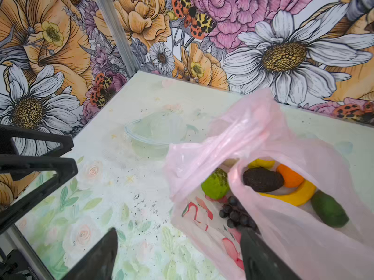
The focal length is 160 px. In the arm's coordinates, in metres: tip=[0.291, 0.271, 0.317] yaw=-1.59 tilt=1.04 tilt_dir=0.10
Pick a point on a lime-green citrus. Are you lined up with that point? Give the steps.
Lime-green citrus: at (215, 185)
Going straight down, the gripper lands at: (204, 250)
Gap right in the picture ≈ 0.039 m
Gap up in the picture ≈ 0.118 m
Picture right, in the arm's axes = (cos(yaw), sin(yaw)) = (cos(-1.59), sin(-1.59)) = (-0.019, -1.000)
Picture up, in the arm's axes = (-sin(yaw), cos(yaw)) = (1.000, -0.019)
Move = gap right × picture right + gap up × picture up = 0.039 × (-0.019, -1.000) + 0.118 × (1.000, -0.019) = (0.117, -0.041) m
Goal = tip + move = (0.291, 0.271) + (0.117, -0.041) = (0.408, 0.230) m
Distance to move = √(0.117² + (-0.041)²) = 0.124 m
Lined up (within 0.02 m)? 0.124 ≥ 0.02, so no
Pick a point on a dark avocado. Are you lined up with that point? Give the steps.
Dark avocado: at (263, 179)
Going straight down, the gripper lands at: (204, 250)
Gap right in the picture ≈ 0.149 m
Gap up in the picture ≈ 0.129 m
Picture right, in the arm's axes = (cos(yaw), sin(yaw)) = (cos(-1.59), sin(-1.59)) = (-0.019, -1.000)
Picture up, in the arm's axes = (-sin(yaw), cos(yaw)) = (1.000, -0.019)
Move = gap right × picture right + gap up × picture up = 0.149 × (-0.019, -1.000) + 0.129 × (1.000, -0.019) = (0.126, -0.151) m
Goal = tip + move = (0.291, 0.271) + (0.126, -0.151) = (0.417, 0.120) m
Distance to move = √(0.126² + (-0.151)²) = 0.197 m
Lined up (within 0.02 m)? 0.197 ≥ 0.02, so no
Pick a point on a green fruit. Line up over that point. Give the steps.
Green fruit: at (329, 213)
Going straight down, the gripper lands at: (204, 250)
Gap right in the picture ≈ 0.254 m
Gap up in the picture ≈ 0.057 m
Picture right, in the arm's axes = (cos(yaw), sin(yaw)) = (cos(-1.59), sin(-1.59)) = (-0.019, -1.000)
Picture up, in the arm's axes = (-sin(yaw), cos(yaw)) = (1.000, -0.019)
Move = gap right × picture right + gap up × picture up = 0.254 × (-0.019, -1.000) + 0.057 × (1.000, -0.019) = (0.052, -0.255) m
Goal = tip + move = (0.291, 0.271) + (0.052, -0.255) = (0.343, 0.016) m
Distance to move = √(0.052² + (-0.255)²) = 0.260 m
Lined up before the move (within 0.02 m)? 0.260 ≥ 0.02, so no
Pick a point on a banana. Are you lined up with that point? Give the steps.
Banana: at (297, 194)
Going straight down, the gripper lands at: (204, 250)
Gap right in the picture ≈ 0.217 m
Gap up in the picture ≈ 0.099 m
Picture right, in the arm's axes = (cos(yaw), sin(yaw)) = (cos(-1.59), sin(-1.59)) = (-0.019, -1.000)
Picture up, in the arm's axes = (-sin(yaw), cos(yaw)) = (1.000, -0.019)
Move = gap right × picture right + gap up × picture up = 0.217 × (-0.019, -1.000) + 0.099 × (1.000, -0.019) = (0.095, -0.219) m
Goal = tip + move = (0.291, 0.271) + (0.095, -0.219) = (0.386, 0.052) m
Distance to move = √(0.095² + (-0.219)²) = 0.239 m
Lined up (within 0.02 m)? 0.239 ≥ 0.02, so no
